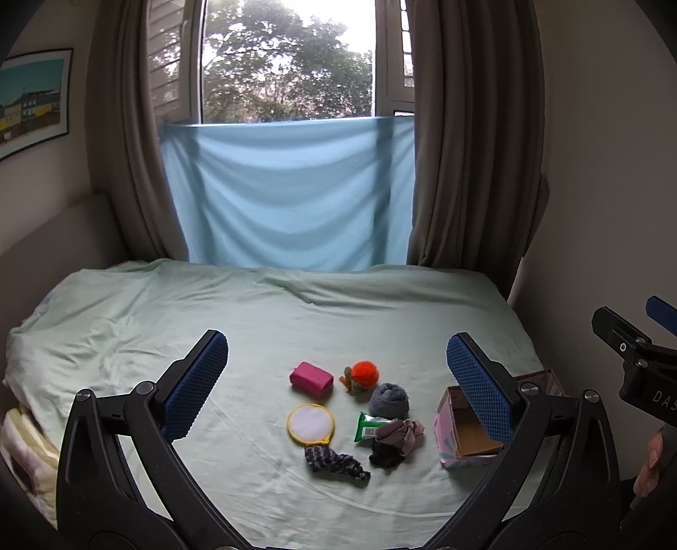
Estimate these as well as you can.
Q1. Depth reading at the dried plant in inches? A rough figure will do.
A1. no dried plant in view

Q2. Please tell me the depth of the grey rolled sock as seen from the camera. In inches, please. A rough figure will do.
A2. about 20 in

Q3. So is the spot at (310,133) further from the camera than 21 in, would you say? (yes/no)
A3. yes

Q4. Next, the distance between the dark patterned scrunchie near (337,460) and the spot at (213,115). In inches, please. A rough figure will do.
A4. about 57 in

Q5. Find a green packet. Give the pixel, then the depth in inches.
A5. (367,425), 19 in

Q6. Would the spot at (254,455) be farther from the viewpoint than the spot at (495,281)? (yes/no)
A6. no

